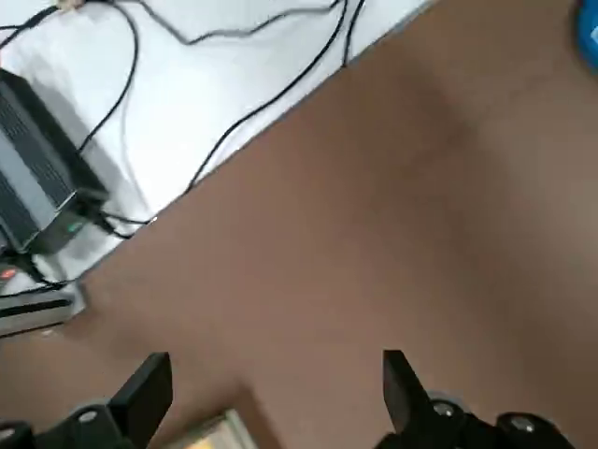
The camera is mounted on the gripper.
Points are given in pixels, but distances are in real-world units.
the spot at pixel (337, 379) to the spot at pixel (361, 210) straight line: 18.6 cm
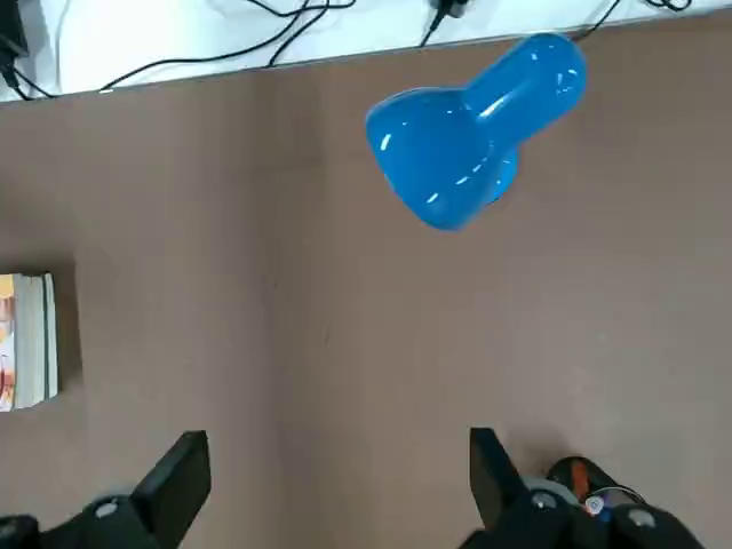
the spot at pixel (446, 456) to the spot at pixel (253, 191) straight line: 44.3 cm
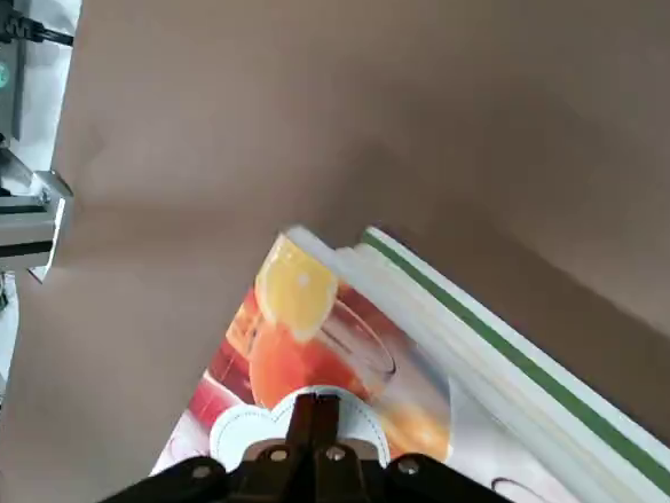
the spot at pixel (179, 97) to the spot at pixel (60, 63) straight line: 12.9 cm
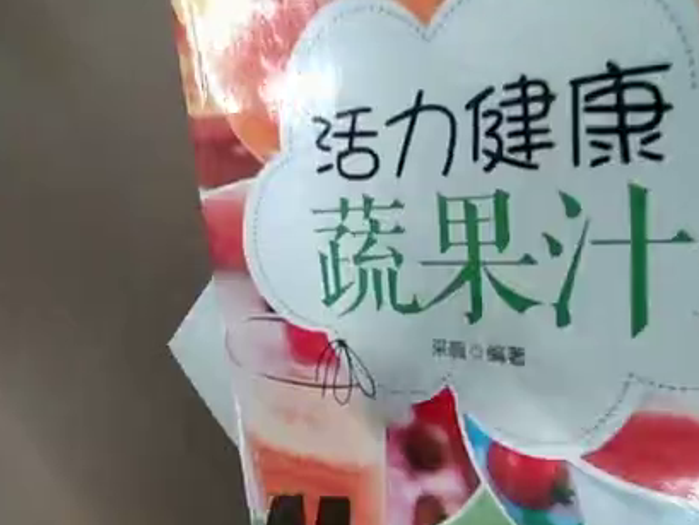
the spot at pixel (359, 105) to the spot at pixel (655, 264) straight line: 7.3 cm
